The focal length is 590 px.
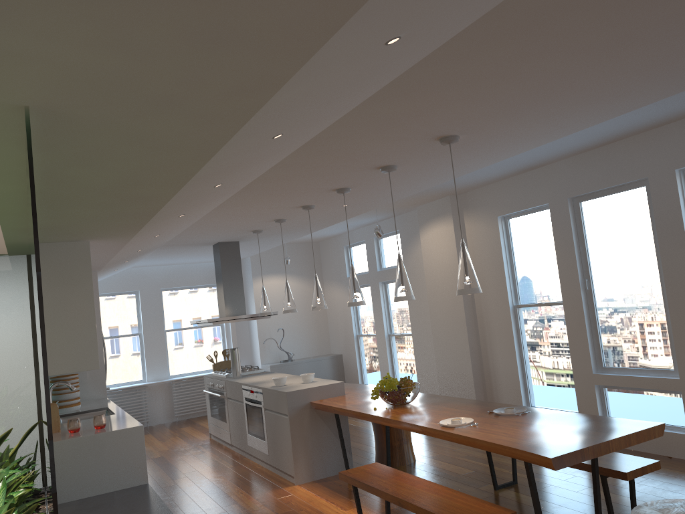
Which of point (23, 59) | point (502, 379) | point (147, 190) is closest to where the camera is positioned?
point (23, 59)

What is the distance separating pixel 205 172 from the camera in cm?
295

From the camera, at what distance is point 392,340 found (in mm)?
8774

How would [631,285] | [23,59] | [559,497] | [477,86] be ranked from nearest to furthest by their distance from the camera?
[23,59] < [477,86] < [559,497] < [631,285]

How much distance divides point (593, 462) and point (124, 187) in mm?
3056

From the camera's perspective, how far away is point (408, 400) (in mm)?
4715

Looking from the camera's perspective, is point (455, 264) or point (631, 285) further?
point (455, 264)

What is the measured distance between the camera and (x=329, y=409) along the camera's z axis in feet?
16.9

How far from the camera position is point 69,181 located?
2.74 meters

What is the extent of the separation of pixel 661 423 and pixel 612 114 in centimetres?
183

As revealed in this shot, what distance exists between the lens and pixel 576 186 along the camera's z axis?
5606 millimetres

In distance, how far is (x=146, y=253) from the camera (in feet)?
24.2

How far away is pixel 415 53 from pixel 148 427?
848 centimetres

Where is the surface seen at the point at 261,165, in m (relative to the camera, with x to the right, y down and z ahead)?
(-0.50, -0.56, 3.65)

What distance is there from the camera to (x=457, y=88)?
2851 mm

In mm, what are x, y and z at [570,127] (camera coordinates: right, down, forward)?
(1472, -834, 3822)

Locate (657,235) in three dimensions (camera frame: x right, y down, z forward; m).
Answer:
(2.61, -0.18, 4.92)

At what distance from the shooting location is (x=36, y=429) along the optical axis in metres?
4.82

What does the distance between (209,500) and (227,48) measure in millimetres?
4568

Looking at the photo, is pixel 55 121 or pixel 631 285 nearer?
pixel 55 121

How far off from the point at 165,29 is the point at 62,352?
3.60 meters

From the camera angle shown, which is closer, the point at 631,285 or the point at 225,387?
the point at 631,285

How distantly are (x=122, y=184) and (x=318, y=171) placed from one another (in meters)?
1.65
